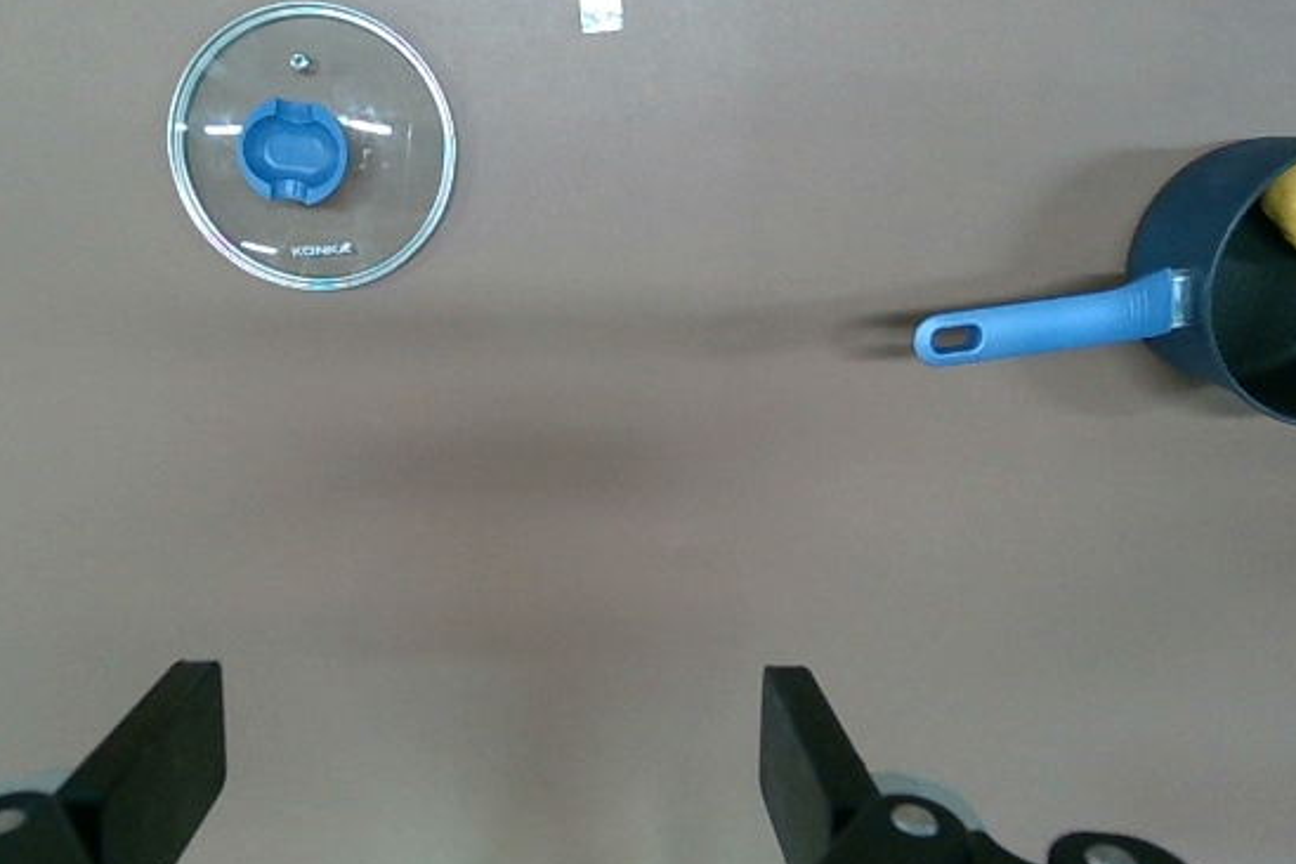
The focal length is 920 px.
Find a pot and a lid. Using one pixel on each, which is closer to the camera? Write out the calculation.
Pot: at (1235, 277), depth ≈ 59.1 cm
Lid: at (312, 147), depth ≈ 51.5 cm
Comparison: 51.5 < 59.1
Answer: lid
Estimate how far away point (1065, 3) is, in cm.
55.0
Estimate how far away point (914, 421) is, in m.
0.61
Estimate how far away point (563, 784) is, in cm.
66.5
